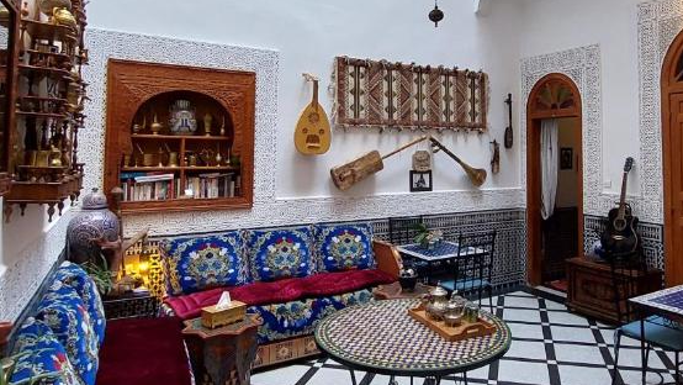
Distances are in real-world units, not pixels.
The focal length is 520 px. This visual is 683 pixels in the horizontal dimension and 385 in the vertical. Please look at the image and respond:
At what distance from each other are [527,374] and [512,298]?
201cm

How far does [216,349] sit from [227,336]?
0.35 feet

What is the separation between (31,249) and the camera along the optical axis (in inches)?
109

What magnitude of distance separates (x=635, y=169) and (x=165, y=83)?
4.43 m

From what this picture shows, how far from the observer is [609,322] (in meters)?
4.70

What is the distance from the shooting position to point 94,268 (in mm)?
3746

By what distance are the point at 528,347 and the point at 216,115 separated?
11.3 ft

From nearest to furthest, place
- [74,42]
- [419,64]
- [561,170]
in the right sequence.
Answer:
[74,42] < [419,64] < [561,170]

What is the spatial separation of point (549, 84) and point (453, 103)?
121 cm

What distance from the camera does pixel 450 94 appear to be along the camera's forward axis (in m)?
5.70

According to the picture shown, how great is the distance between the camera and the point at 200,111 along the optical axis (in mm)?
4912

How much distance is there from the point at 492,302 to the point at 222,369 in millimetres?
3165

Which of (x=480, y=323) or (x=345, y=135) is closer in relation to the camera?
(x=480, y=323)

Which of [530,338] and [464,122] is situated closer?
[530,338]

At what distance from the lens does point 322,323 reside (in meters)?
3.16

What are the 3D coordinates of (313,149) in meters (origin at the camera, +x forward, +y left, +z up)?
(5.01, 0.23, 0.42)

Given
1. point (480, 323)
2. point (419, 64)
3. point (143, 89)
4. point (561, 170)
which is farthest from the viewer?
point (561, 170)

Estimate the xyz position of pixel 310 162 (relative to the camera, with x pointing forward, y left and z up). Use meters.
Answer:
(5.12, 0.27, 0.31)

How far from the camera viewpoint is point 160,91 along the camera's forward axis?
14.8 feet

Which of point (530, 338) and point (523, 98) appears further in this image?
point (523, 98)

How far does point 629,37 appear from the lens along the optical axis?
4.72 m

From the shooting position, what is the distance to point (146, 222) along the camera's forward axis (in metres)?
4.54

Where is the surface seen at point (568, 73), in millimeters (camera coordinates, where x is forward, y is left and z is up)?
(5412, -2574, 1336)
